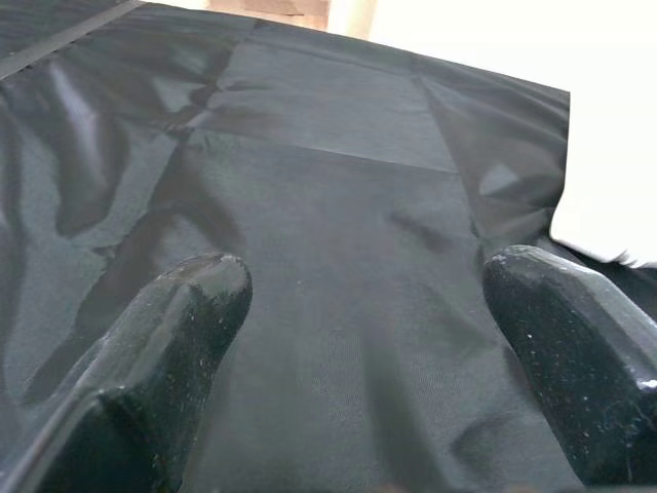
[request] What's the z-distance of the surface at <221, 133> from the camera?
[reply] I'd estimate 310 mm.
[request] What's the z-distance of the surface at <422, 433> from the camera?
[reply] I'd estimate 164 mm.
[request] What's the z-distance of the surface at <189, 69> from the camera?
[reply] I'd estimate 386 mm.
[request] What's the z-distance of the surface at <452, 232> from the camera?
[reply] I'd estimate 266 mm.
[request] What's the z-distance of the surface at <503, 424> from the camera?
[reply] I'd estimate 171 mm.
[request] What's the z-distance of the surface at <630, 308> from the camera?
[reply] I'd estimate 66 mm.
